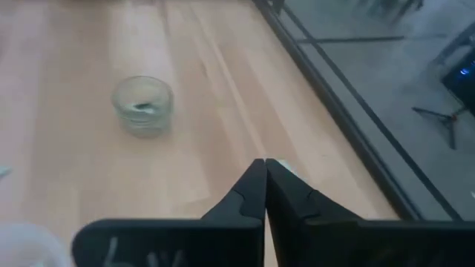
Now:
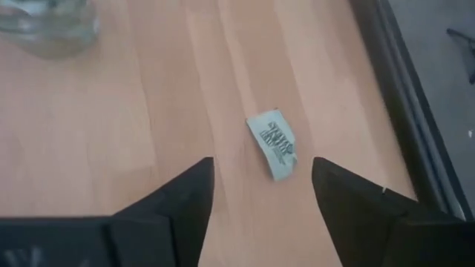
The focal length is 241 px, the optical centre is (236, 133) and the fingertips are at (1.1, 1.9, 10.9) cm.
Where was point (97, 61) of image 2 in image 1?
[169, 140]
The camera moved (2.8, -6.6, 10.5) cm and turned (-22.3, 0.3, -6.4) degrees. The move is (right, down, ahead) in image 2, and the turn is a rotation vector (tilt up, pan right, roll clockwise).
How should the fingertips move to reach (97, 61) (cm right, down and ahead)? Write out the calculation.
Match in image 1: (169, 140)
Lens distortion: small
Corrected for the turn = (169, 140) rotated by (22.3, -0.3, 6.4) degrees = (168, 34)
Parallax in x = 168 - 97 = 71 px
Pixels from centre = 168 - 236 = -68 px
Depth = (focal length * move right - pixels from centre * move ahead) / parallax = (241 * 2.8 - (-68) * 10.5) / 71 = (674.8 - (-714)) / 71 = 1388.8 / 71 = 19.6 cm
Right of the camera = (x - centre x) * depth / focal length = (97 - 236) * 19.6 / 241 = -11.3 cm
Down from the camera = (y - centre y) * depth / focal length = (61 - 133) * 19.6 / 241 = -5.9 cm
From the fingertips = (right, down, depth) - fingertips = (-11.3, -5.9, 19.6) - (1.1, 1.9, 10.9) = (-12.4, -7.8, 8.7) cm
Between the fingers? no
